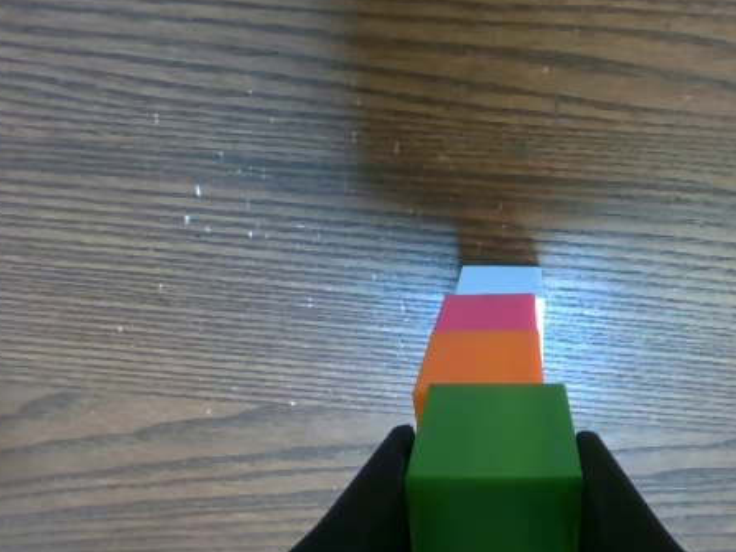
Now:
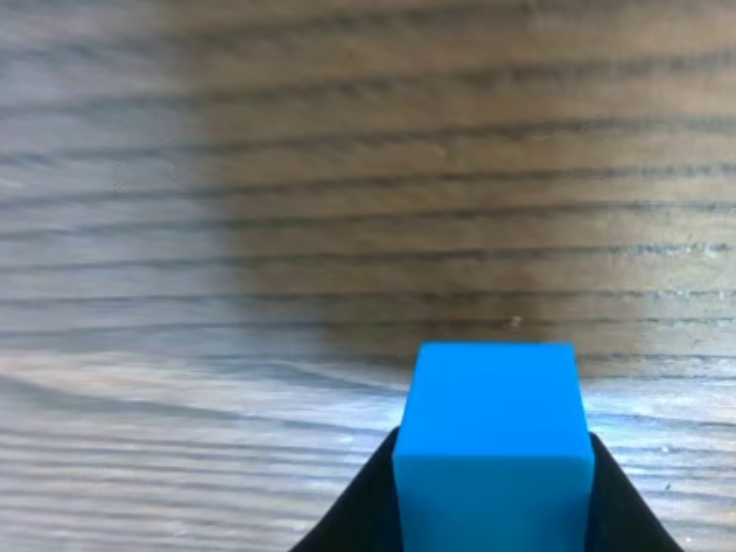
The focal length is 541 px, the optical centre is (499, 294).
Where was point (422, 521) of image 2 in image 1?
on the gripper
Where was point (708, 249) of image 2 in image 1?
out of view
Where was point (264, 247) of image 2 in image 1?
out of view
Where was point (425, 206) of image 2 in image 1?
out of view
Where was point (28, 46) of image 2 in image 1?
out of view
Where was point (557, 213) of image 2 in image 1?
out of view
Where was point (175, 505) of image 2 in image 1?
[249, 58]
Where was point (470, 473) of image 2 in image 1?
moved
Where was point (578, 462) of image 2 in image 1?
moved
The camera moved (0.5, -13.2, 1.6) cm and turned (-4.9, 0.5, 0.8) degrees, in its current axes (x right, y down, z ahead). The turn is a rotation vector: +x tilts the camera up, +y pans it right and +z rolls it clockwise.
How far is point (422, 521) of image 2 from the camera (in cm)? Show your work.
Same point in image 1: it moves with the camera, so can't triangulate
Estimated depth ≈ 7.4 cm
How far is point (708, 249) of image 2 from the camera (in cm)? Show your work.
Same point in image 1: out of view, so can't triangulate
Estimated depth ≈ 9.7 cm
